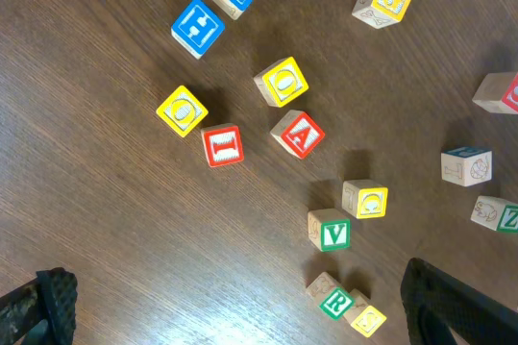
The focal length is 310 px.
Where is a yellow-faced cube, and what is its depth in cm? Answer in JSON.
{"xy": [183, 111], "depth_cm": 24.8}
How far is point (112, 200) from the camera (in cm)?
28.7
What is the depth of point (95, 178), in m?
0.28
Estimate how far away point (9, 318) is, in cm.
6.4
